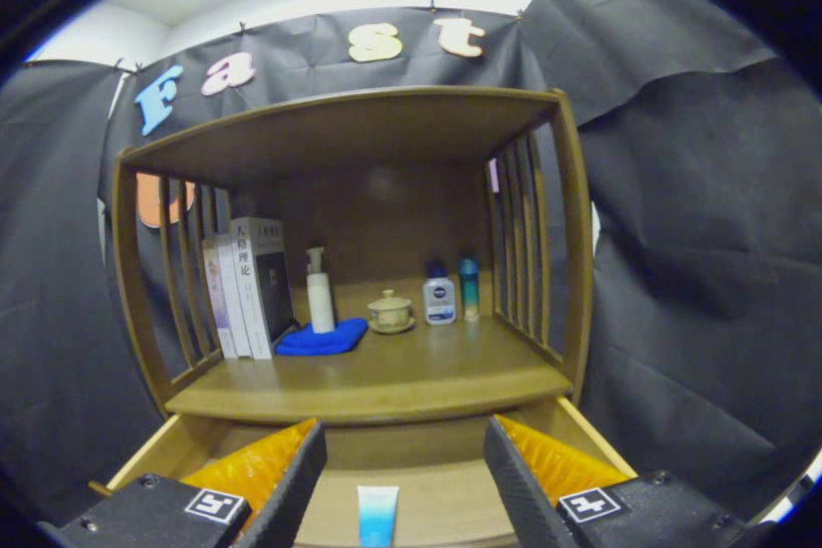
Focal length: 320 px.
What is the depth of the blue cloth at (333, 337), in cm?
57.1
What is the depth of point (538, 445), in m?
0.109
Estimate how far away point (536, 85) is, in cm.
80.9
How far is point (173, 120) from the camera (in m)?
0.759
